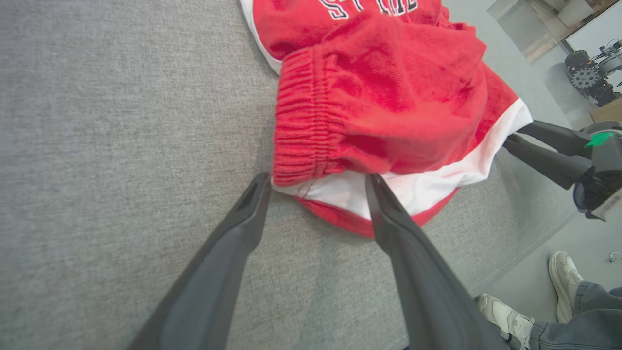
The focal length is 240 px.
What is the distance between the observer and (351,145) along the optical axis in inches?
3.90

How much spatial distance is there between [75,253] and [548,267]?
118.6cm

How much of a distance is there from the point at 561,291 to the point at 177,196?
1119 millimetres

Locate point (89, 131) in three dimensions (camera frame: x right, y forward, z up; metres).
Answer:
(-0.092, 0.096, 0.015)

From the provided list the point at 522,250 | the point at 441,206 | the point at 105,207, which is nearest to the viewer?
the point at 105,207

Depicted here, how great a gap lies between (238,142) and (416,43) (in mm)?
106

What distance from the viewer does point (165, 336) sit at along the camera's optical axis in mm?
51

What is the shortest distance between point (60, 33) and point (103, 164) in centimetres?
6.9

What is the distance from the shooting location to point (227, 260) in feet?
0.227

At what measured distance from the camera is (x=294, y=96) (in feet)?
0.311

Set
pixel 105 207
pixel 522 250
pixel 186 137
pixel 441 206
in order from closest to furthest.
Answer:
pixel 105 207 → pixel 186 137 → pixel 441 206 → pixel 522 250

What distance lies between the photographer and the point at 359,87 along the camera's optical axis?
0.102 meters

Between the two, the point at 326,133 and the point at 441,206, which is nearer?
the point at 326,133

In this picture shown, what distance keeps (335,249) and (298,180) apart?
5.3 centimetres

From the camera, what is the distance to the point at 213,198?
110mm

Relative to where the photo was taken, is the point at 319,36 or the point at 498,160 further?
the point at 498,160

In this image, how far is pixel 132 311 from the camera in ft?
0.283

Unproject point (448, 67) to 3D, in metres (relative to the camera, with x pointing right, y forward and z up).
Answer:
(0.076, 0.129, 0.056)

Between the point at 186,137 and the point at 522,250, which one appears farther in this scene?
the point at 522,250

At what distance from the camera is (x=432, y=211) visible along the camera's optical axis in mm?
152

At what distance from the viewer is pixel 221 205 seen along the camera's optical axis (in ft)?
0.362

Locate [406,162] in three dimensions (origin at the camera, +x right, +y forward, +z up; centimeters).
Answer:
(5.0, 12.5, 0.3)

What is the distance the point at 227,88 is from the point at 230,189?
5.7cm
